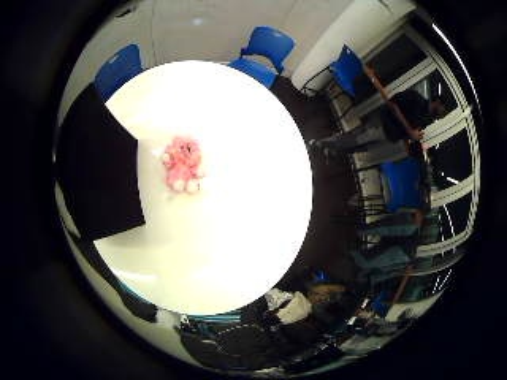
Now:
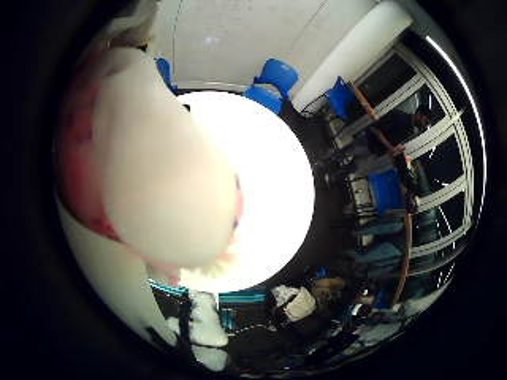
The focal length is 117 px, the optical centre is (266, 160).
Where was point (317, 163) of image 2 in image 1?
[319, 149]
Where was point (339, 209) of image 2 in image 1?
[343, 202]
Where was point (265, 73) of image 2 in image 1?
[253, 43]
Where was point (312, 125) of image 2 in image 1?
[314, 104]
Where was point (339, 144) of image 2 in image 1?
[345, 128]
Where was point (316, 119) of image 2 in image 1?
[318, 98]
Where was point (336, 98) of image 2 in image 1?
[342, 73]
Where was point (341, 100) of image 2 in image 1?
[348, 74]
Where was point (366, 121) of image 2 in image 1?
[377, 101]
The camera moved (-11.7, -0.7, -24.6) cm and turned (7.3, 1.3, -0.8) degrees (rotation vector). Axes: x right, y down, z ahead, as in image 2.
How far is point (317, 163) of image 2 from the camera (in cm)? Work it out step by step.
Same point in image 1: (319, 149)
Lens distortion: small
With the camera's turn undone = (319, 149) rotated by (-7.3, -1.3, 0.8) degrees = (316, 165)
Shift in y = 165 - 163 = 2 px, too small to triangulate
Estimated depth ~ 186.4 cm
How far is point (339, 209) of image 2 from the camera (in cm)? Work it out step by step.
Same point in image 1: (343, 202)
Lens distortion: too large to triangulate
Estimated depth ~ 168.9 cm
